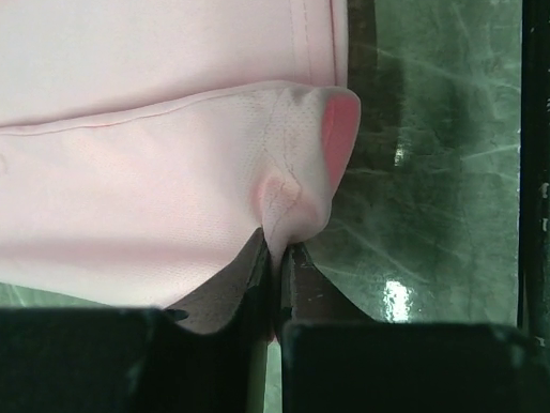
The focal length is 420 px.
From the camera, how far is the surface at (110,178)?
21.0 cm
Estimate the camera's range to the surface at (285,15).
15.3 cm
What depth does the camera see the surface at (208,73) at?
17.4 cm
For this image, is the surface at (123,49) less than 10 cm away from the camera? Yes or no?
no
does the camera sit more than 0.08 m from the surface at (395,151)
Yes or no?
yes
